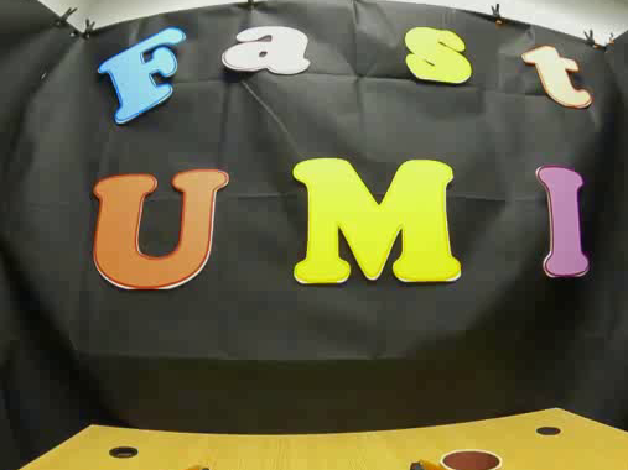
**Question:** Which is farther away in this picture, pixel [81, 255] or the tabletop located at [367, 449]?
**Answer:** pixel [81, 255]

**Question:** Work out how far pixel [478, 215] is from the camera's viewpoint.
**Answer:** 77.8 centimetres

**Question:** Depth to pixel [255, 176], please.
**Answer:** 78.0 centimetres

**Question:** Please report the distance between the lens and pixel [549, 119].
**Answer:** 81.5 centimetres

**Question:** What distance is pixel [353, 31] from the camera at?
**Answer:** 89.4 centimetres

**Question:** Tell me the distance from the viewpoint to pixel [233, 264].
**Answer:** 72.8 centimetres

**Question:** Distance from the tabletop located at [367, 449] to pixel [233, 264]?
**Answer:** 45.2 centimetres

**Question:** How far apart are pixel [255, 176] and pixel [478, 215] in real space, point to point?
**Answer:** 46.2 centimetres

